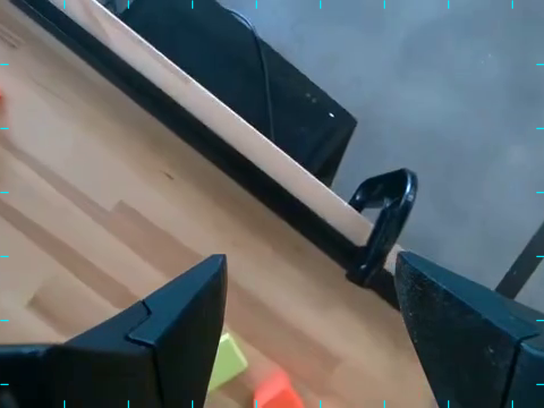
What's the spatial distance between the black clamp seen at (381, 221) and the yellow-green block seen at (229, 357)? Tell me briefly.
Just about 160 millimeters.
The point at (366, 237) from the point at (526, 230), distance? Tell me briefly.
About 1185 millimeters, straight-line.
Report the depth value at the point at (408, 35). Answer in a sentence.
That's 1214 millimeters.
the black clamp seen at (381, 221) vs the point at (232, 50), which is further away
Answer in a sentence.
I'd go with the point at (232, 50).
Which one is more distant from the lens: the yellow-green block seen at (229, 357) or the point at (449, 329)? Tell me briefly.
Looks like the yellow-green block seen at (229, 357).
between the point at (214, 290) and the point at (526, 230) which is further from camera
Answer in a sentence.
The point at (526, 230) is further away.
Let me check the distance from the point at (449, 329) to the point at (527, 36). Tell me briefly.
Roughly 1559 millimeters.
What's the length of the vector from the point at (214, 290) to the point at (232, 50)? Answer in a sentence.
It's about 659 millimeters.
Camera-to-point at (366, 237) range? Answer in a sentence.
I'd say 300 millimeters.
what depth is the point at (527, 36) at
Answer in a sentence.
Its depth is about 1239 millimeters.
